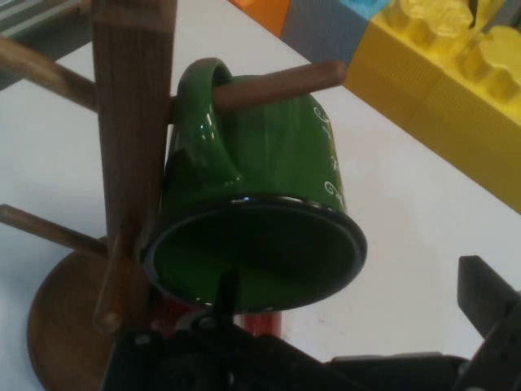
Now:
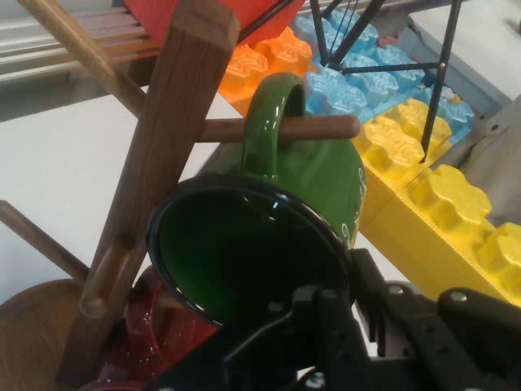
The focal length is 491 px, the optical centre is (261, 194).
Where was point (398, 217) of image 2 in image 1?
[449, 96]
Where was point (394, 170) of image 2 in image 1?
[440, 44]
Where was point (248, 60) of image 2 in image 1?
out of view
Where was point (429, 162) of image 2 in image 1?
[480, 25]
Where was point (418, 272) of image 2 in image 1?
[476, 150]
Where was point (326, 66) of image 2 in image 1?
out of view
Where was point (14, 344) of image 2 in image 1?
[66, 307]
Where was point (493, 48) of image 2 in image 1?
out of view
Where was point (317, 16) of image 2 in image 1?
out of view
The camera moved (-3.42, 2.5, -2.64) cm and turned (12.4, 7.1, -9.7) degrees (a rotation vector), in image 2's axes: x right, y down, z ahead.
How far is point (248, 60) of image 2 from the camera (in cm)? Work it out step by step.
Same point in image 1: out of view, so can't triangulate
Estimated depth ≈ 89.3 cm
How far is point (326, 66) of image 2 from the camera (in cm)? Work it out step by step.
Same point in image 1: out of view, so can't triangulate
Estimated depth ≈ 101.9 cm
